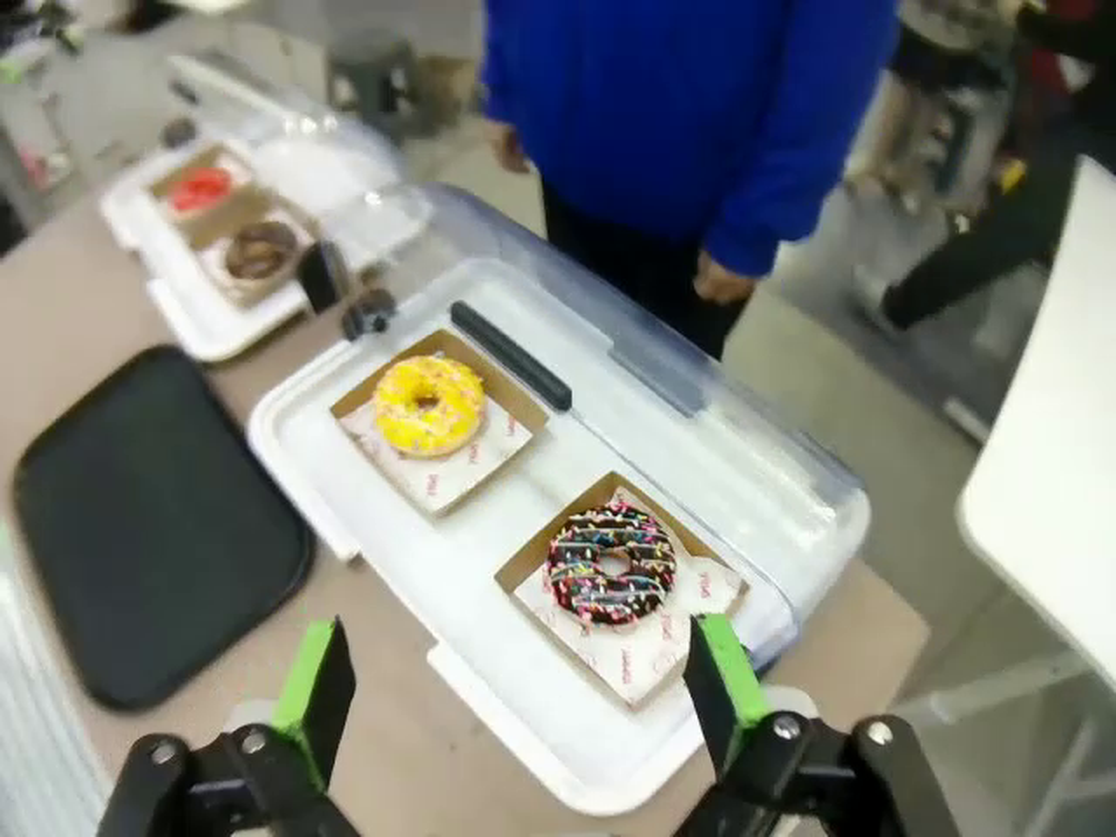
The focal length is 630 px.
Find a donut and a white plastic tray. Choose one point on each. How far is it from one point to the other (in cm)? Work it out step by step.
Donut: pixel (598, 597), depth ≈ 42.9 cm
White plastic tray: pixel (602, 757), depth ≈ 40.2 cm
Difference across the image ≈ 11.4 cm
Depth difference = 42.9 - 40.2 = 2.7 cm
Distance = √(difference across the image² + depth difference²) = √(11.4² + 2.7²) = 11.7 cm
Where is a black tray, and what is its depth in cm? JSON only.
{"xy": [164, 541], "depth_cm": 47.9}
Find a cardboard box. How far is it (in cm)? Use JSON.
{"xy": [436, 483], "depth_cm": 50.7}
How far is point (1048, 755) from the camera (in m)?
0.952
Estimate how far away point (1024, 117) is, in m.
1.295
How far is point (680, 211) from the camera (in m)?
0.708
